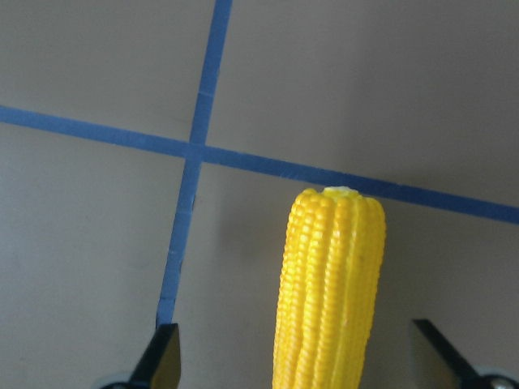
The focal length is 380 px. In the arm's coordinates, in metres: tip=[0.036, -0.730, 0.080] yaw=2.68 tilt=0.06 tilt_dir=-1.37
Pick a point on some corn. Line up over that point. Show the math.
Corn: pixel (336, 228)
Going straight down, the gripper lands at: (288, 303)
Error right in the image ≈ 0.024 m
Error up in the image ≈ 0.040 m
Image right, in the arm's axes = (cos(yaw), sin(yaw)) = (cos(2.68), sin(2.68)) = (-0.895, 0.445)
Image up, in the arm's axes = (-sin(yaw), cos(yaw)) = (-0.445, -0.895)
Move = error right · image right + error up · image up = 0.024 · (-0.895, 0.445) + 0.040 · (-0.445, -0.895) = (-0.039, -0.025) m
Target = tip + move = (0.036, -0.730) + (-0.039, -0.025) = (-0.003, -0.755) m
Distance to move = √((-0.039)² + (-0.025)²) = 0.046 m
Lined up before the move (within 0.02 m)? 0.046 ≥ 0.02, so no
